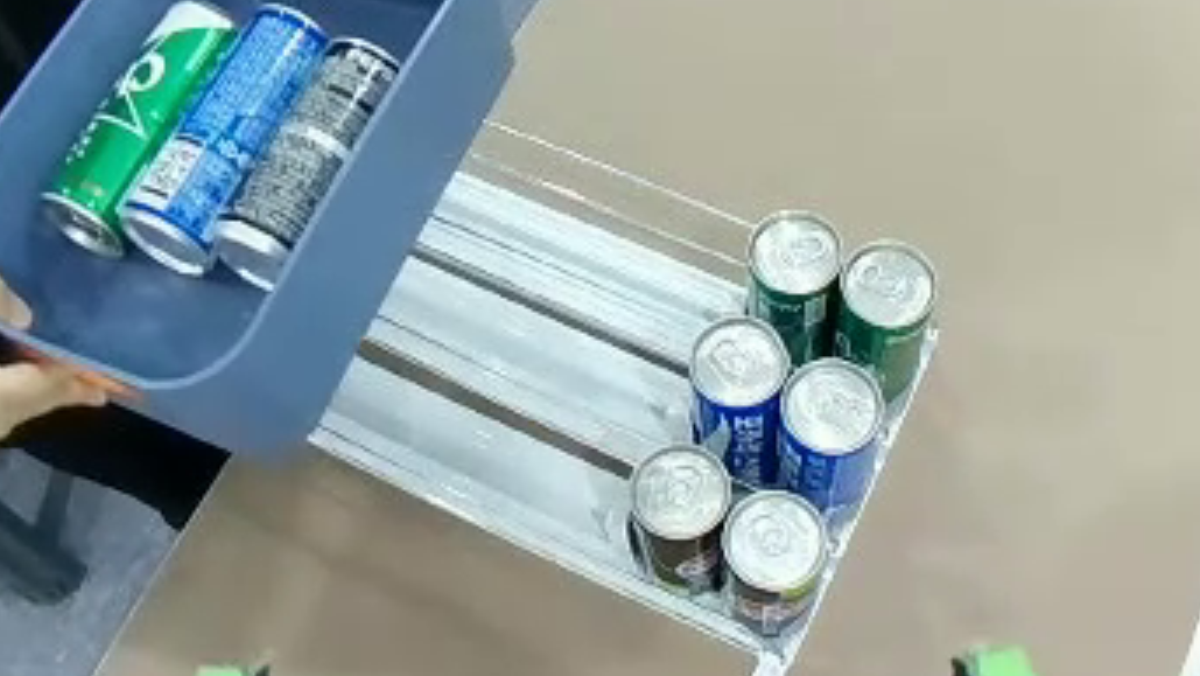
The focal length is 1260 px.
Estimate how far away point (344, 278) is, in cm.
57.7
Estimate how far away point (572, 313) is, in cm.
81.4
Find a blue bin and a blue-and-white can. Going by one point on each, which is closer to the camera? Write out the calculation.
Blue bin: at (229, 376), depth ~ 51.3 cm
Blue-and-white can: at (173, 211), depth ~ 57.1 cm
Depths: 51.3 < 57.1
Answer: blue bin
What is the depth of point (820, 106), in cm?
88.3
